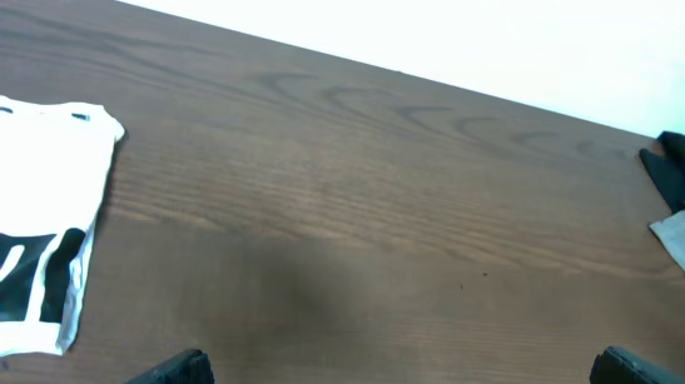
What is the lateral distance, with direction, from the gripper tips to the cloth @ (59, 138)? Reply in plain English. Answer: Just about 315 mm to the left.
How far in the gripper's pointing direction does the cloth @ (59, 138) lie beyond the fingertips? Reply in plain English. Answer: 294 mm more.
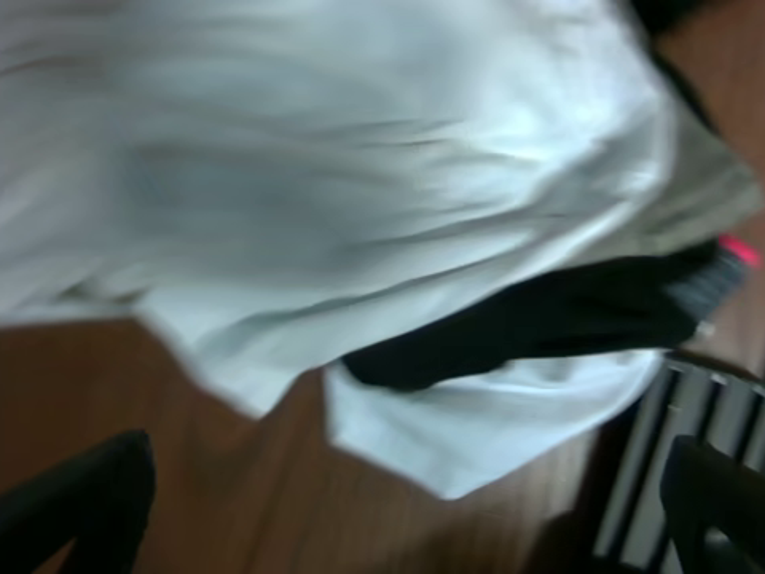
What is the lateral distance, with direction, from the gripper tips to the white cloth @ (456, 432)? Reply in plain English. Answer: Just about 22 mm to the right.
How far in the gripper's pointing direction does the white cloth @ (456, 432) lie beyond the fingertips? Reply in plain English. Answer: 118 mm more.
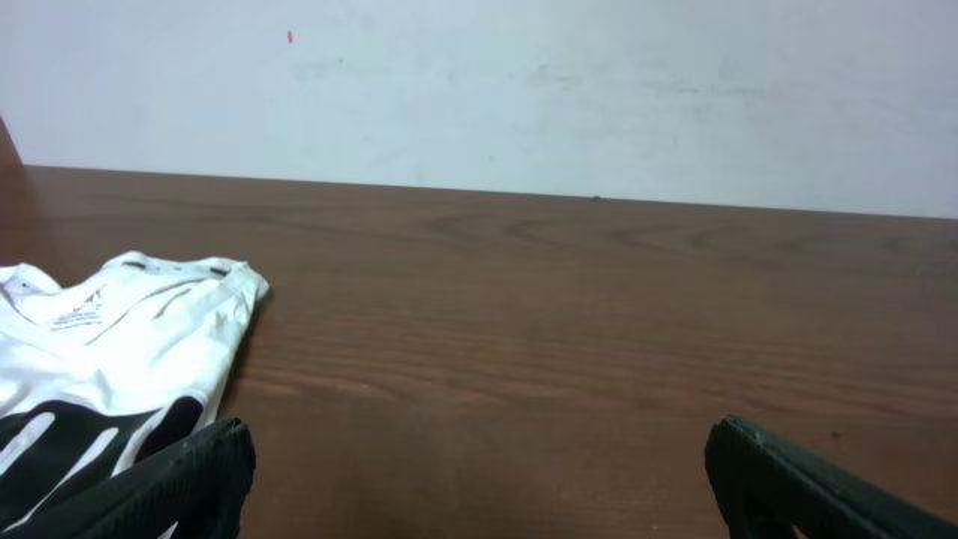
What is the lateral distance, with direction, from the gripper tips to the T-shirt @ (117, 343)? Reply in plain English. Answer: Just about 225 mm to the left.
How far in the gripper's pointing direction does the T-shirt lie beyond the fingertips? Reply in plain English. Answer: 175 mm more.
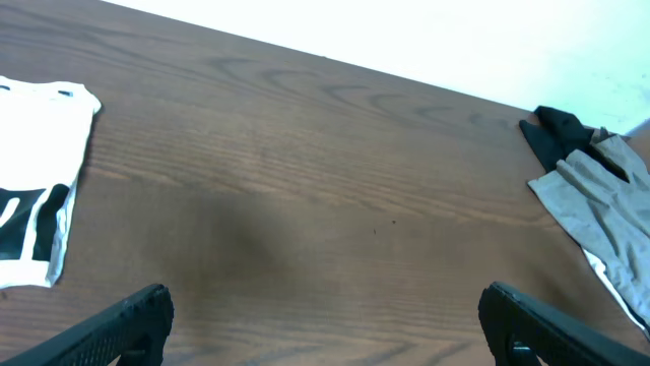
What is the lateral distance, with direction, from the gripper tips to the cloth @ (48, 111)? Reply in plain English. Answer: Just about 314 mm to the left.
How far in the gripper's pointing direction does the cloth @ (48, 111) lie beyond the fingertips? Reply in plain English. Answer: 293 mm more.
